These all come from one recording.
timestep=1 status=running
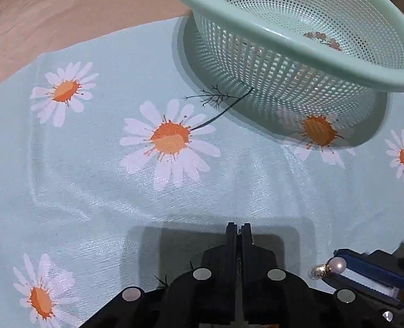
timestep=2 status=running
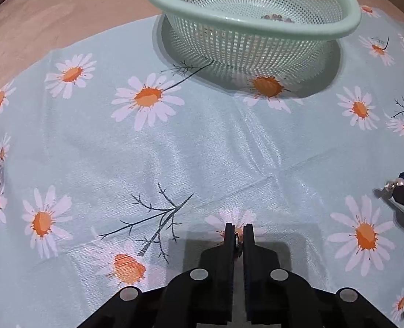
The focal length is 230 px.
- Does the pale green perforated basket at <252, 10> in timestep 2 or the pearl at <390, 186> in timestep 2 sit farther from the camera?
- It's the pale green perforated basket.
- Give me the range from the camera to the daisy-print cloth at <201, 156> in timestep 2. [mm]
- Roughly 164 mm from the viewpoint.
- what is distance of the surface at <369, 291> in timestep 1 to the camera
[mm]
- Roughly 86 mm.
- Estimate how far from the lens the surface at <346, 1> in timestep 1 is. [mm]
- Maybe 158 mm.
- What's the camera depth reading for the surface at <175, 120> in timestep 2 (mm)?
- Estimated at 174 mm.
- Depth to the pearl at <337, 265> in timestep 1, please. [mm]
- About 105 mm from the camera.
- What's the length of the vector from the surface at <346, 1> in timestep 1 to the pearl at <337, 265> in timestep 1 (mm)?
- That's roughly 256 mm.
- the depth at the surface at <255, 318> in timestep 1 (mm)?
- About 61 mm from the camera.
